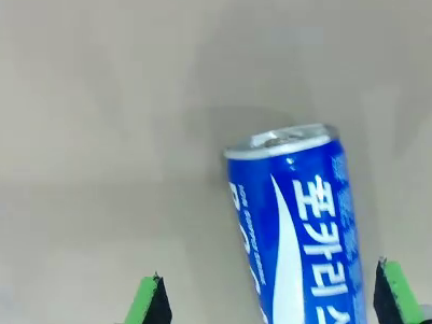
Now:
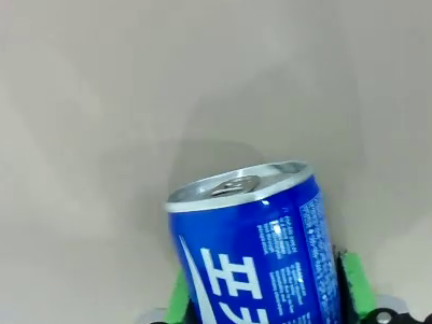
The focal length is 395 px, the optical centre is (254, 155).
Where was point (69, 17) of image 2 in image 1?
[101, 7]
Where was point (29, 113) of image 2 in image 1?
[64, 86]
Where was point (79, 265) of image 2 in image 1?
[105, 215]
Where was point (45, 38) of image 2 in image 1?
[80, 23]
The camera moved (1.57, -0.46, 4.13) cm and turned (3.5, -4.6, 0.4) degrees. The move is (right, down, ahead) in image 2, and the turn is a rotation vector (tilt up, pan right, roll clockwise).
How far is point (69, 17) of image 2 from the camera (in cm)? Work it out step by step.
Same point in image 1: (101, 7)
Lens distortion: too large to triangulate
Depth by eye ≈ 14.8 cm
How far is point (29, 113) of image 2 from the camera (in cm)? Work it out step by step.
Same point in image 1: (64, 86)
Lens distortion: too large to triangulate
Depth by eye ≈ 15.2 cm
